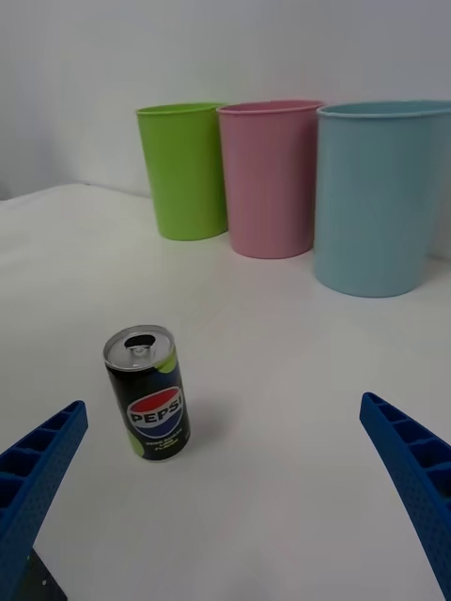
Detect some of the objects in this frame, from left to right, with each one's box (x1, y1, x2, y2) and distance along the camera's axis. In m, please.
black pepsi can: [103, 326, 190, 461], 0.259 m
green bin: [136, 103, 227, 240], 0.606 m
pink bin: [217, 100, 322, 258], 0.512 m
light blue bin: [314, 100, 451, 297], 0.401 m

